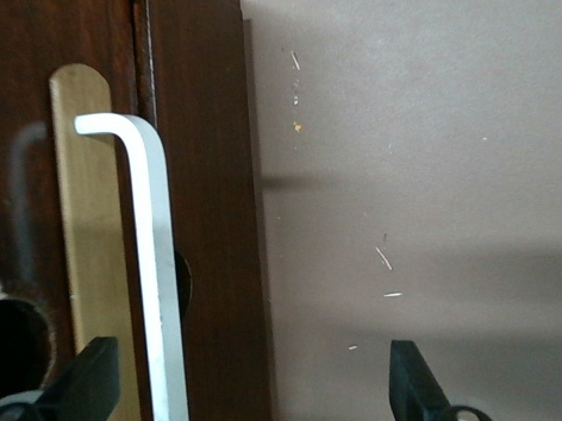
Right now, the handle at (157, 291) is 41 mm from the gripper tips.
